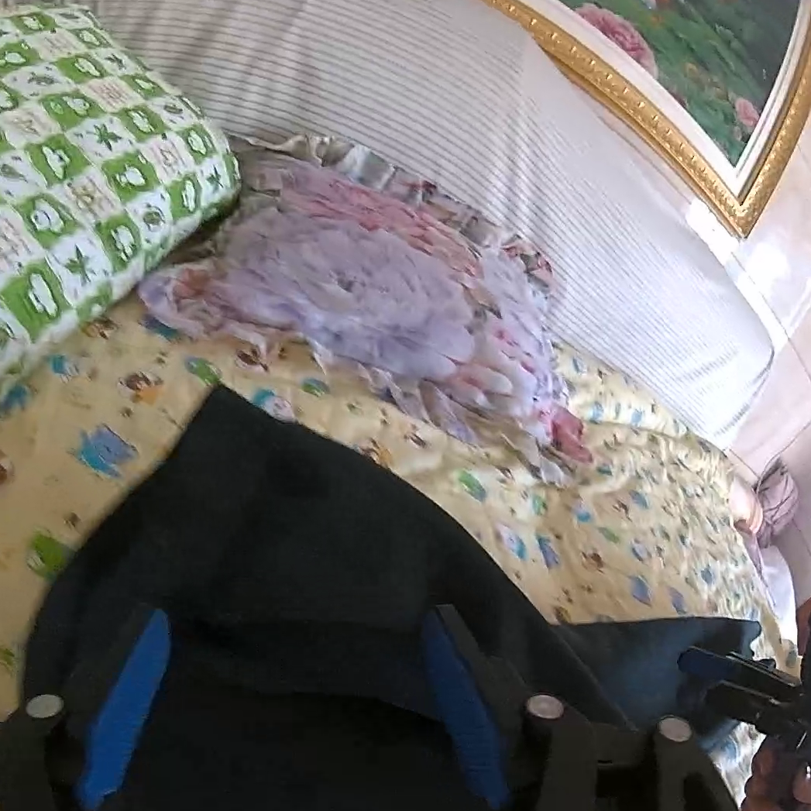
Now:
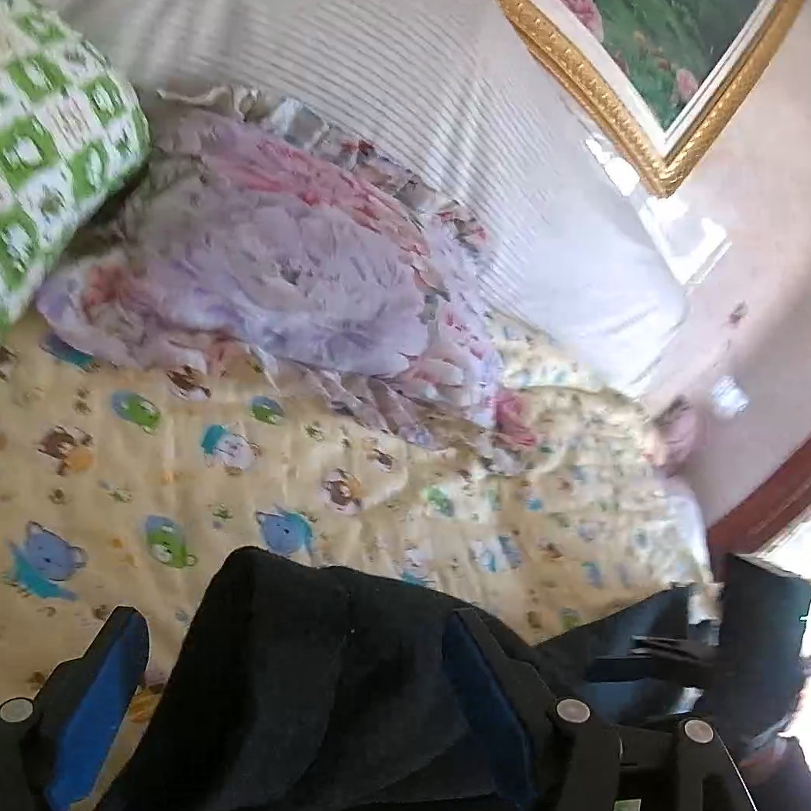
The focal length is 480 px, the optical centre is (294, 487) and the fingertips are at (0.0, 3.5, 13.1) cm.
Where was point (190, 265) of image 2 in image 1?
[261, 272]
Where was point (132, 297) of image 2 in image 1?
[214, 294]
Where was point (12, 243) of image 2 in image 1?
[120, 239]
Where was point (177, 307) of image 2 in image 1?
[249, 304]
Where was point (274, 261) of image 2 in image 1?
[332, 272]
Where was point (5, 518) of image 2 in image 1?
[83, 418]
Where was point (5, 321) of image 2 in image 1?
[109, 292]
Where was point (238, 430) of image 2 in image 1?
[285, 396]
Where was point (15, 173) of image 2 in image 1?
[125, 191]
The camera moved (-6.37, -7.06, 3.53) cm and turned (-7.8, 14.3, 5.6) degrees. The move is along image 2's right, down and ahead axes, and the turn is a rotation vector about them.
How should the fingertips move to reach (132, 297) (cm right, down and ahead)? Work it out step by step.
Match in image 1: (214, 294)
Lens distortion: significant, but it mostly cancels in the depth
Corrected for the turn = (214, 294) rotated by (7.8, -14.3, -5.6) degrees = (46, 209)
Shift in y = 209 - 297 = -88 px
Pixels from centre = 209 - 487 = -278 px
Depth = (focal length × move down - pixels from centre × move ahead) / shift = (480 × (-7.06) - (-278) × 3.53) / (-88) = (-3388.8 - (-981.34)) / (-88) = -2407.46 / (-88) = 27.4 cm
Right of the camera ≈ -10.3 cm
Down from the camera ≈ -12.0 cm
Offset = (right, down, depth) - fingertips = (-10.3, -12.0, 27.4) - (0.0, 3.5, 13.1) = (-10.3, -15.5, 14.3) cm
Between the fingers? no
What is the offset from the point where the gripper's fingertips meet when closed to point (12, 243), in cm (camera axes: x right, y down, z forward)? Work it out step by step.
Match in image 1: (120, 239)
Lens distortion: significant, but it mostly cancels in the depth
Corrected for the turn = (120, 239) rotated by (7.8, -14.3, -5.6) degrees = (-93, 132)
Shift in y = 132 - 243 = -111 px
Pixels from centre = 132 - 487 = -355 px
Depth = (focal length × move down - pixels from centre × move ahead) / shift = (480 × (-7.06) - (-355) × 3.53) / (-111) = (-3388.8 - (-1253.15)) / (-111) = -2135.65 / (-111) = 19.2 cm
Right of the camera ≈ -14.5 cm
Down from the camera ≈ -12.5 cm
Offset = (right, down, depth) - fingertips = (-14.5, -12.5, 19.2) - (0.0, 3.5, 13.1) = (-14.5, -16.0, 6.1) cm
Between the fingers? no
